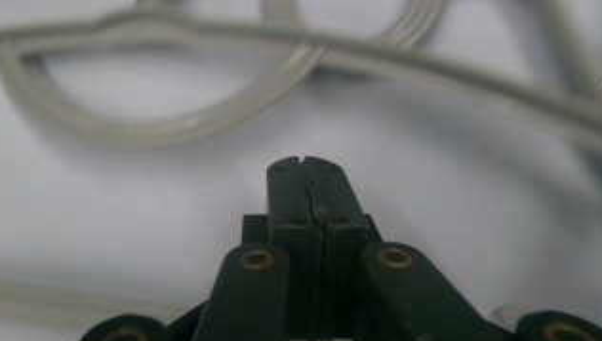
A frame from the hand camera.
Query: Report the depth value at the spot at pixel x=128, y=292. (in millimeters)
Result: Looks like 133 millimeters.
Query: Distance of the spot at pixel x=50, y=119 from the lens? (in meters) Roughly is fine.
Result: Maybe 0.15 meters.
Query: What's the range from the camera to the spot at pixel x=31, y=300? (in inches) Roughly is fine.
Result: It's roughly 5 inches from the lens.
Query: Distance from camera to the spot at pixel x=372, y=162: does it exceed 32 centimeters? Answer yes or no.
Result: No.
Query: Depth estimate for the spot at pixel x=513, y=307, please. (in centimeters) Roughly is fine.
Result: 13 centimeters.
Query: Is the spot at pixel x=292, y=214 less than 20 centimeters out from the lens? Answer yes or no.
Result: Yes.
